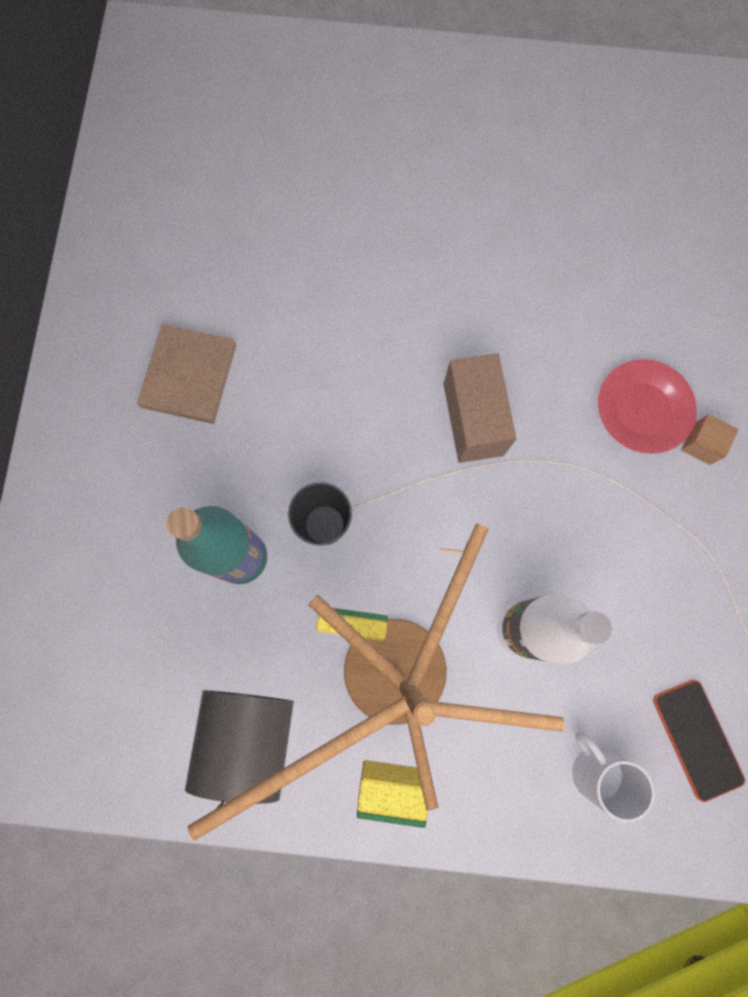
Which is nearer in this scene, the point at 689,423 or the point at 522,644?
the point at 522,644

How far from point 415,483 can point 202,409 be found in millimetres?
321

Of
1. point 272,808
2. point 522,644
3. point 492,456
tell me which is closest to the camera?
point 522,644

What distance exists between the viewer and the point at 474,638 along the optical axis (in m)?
0.927

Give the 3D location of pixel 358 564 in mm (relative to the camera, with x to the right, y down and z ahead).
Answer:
(-21, 92, 946)

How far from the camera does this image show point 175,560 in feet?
3.101

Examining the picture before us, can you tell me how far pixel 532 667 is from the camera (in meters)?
0.920

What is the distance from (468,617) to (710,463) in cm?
41.3

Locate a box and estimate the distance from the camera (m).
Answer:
(478,408), 0.898 m

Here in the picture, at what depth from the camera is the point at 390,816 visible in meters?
0.622

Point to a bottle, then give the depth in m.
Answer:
(551, 629), 0.709 m

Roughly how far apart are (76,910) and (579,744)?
4.878 ft

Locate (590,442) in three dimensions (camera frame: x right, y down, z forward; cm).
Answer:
(31.4, -8.1, 98.2)

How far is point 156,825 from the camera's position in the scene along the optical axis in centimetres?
87.8

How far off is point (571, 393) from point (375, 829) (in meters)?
0.660

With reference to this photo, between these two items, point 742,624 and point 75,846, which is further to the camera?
point 75,846

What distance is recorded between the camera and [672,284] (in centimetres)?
103.2

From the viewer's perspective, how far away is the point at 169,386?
38.25 inches

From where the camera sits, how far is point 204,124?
1081 millimetres
